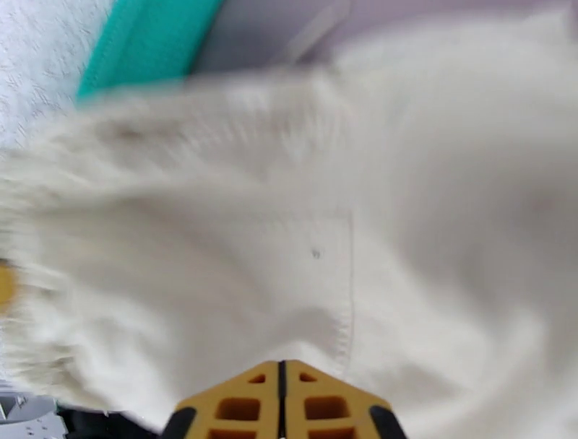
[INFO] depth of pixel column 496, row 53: 4.4 in
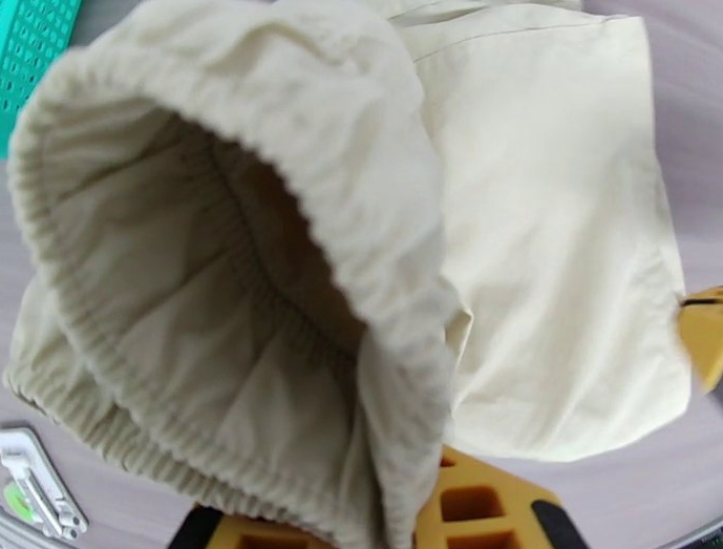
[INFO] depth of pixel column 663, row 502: 12.2 in
